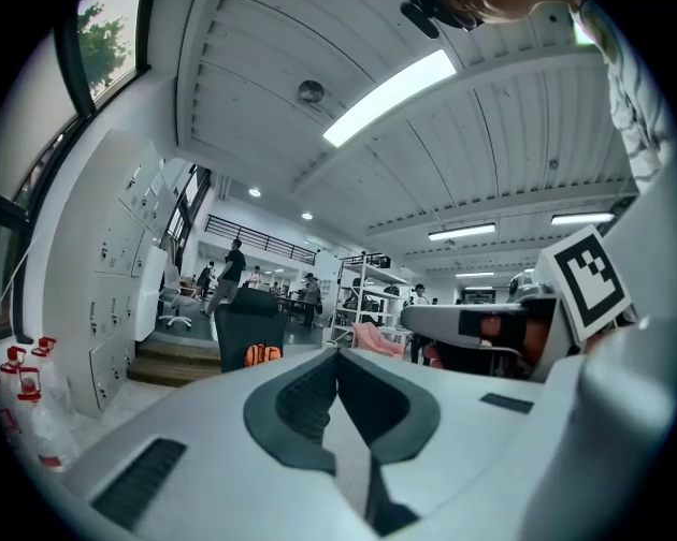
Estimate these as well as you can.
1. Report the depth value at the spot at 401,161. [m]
1.80 m.
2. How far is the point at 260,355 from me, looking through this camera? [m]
0.89 m.
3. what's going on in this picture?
a fisheye view from a gripper shows a big white indoor workspace with lockers, chairs, shelves and several people in the background.
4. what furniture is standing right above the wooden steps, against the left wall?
a set of lockers
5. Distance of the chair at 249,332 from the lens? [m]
1.02 m.
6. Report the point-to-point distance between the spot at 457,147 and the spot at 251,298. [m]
2.58 m.
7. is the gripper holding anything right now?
no, there's nothing between its jaws.
